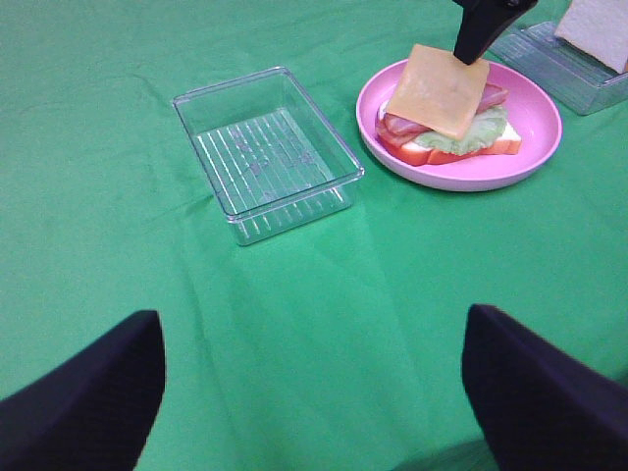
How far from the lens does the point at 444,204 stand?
471 millimetres

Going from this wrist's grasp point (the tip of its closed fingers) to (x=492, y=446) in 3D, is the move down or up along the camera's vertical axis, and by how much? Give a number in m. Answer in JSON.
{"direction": "down", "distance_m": 0.019}

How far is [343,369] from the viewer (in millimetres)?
368

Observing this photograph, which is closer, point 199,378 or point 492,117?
point 199,378

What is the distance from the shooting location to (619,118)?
0.549 m

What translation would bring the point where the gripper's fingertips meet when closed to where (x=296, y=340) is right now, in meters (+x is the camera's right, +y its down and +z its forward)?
(-0.012, 0.068, 0.263)

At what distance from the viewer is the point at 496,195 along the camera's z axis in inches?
18.80

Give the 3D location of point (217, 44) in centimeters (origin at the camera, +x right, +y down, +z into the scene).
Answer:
(-13.0, -23.3, 66.9)

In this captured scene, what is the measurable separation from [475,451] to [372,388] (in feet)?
0.258

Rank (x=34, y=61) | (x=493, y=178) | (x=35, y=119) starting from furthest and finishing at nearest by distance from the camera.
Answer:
(x=34, y=61), (x=35, y=119), (x=493, y=178)

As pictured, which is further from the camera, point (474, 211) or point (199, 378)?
point (474, 211)

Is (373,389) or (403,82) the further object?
(403,82)

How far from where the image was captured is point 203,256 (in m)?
0.437

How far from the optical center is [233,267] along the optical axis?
42.9 cm

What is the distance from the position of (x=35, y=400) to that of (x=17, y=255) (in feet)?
1.404

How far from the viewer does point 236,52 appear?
655mm

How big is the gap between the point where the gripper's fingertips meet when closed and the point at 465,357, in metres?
0.038

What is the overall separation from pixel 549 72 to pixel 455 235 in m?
0.270

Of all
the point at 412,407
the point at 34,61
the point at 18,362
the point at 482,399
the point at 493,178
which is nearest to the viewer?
the point at 482,399

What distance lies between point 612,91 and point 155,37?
0.581 meters

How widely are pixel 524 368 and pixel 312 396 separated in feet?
0.937

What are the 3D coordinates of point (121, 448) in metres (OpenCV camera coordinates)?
(-0.038, 0.046, 0.096)

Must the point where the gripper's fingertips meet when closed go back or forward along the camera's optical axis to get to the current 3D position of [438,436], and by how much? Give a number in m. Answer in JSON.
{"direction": "forward", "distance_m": 0.216}

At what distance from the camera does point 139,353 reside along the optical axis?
104mm

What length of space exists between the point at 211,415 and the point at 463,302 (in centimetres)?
21.6

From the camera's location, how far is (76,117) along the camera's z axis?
572 mm

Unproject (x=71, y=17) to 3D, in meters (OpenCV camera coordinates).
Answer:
(-0.357, -0.292, 0.724)
